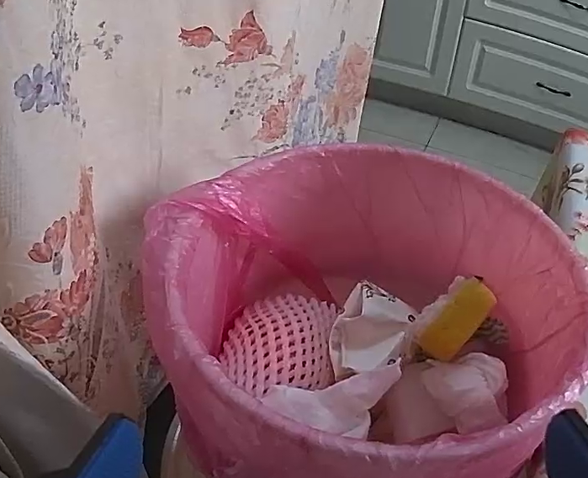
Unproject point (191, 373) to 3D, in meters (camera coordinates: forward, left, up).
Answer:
(0.213, 0.044, -0.056)

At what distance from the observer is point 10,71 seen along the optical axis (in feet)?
0.572

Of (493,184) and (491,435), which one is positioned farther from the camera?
(493,184)

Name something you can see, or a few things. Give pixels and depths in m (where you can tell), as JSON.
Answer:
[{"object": "pink foam net", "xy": [275, 342]}, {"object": "pink bag", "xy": [370, 464], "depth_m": 0.182}]

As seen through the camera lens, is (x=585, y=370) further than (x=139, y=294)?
No

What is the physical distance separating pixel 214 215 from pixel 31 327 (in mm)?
124

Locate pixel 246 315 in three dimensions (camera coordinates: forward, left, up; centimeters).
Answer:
(36.9, 3.5, -5.4)

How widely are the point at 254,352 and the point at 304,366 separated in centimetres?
3.4

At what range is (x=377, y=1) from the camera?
2.127 feet

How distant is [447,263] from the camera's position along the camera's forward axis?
0.385 metres

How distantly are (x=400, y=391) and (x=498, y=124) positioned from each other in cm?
170.9

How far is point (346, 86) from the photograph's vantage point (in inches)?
26.16

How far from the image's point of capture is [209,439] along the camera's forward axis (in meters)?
0.229

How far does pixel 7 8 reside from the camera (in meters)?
0.162

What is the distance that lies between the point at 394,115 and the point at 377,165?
161.2 cm

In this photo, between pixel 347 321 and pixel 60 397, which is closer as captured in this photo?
pixel 60 397

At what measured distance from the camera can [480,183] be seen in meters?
0.337

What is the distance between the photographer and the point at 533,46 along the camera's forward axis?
5.162 ft
